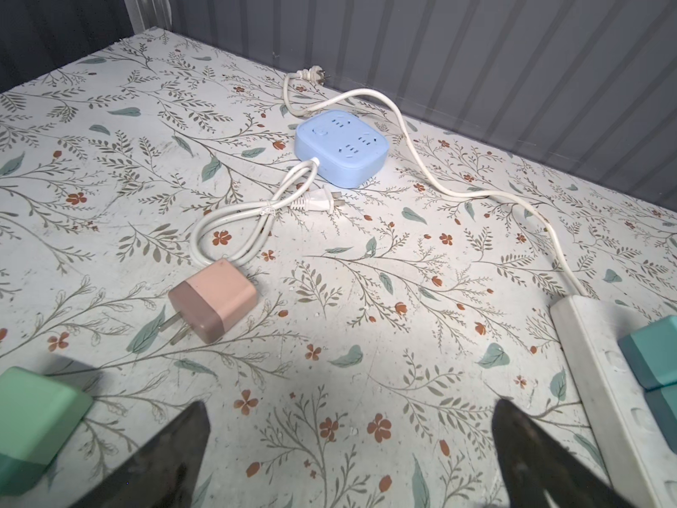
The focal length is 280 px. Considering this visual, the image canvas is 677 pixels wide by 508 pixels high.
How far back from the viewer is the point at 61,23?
39.1cm

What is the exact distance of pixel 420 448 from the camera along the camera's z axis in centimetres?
19.6

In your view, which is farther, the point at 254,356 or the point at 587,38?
the point at 587,38

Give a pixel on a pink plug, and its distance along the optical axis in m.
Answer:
[215,303], 0.202 m

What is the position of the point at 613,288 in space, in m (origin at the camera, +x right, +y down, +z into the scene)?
(0.328, 0.038, 0.326)

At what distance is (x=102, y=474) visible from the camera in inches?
6.42

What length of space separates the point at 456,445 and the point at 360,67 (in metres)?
0.511

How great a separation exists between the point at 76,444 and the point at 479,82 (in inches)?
23.25

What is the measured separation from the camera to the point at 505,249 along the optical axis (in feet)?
1.081

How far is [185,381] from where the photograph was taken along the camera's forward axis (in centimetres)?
19.6

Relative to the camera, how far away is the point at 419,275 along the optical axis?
0.284 m

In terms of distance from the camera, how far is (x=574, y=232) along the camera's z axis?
375mm

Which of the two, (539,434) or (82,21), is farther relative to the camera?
(82,21)

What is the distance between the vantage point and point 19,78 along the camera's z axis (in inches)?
14.39

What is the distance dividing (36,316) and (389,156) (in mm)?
374

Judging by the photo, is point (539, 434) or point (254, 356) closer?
point (539, 434)

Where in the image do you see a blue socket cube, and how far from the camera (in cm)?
[341,149], 32.9 cm

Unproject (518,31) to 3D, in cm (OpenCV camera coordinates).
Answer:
(25.6, -29.5, 39.4)
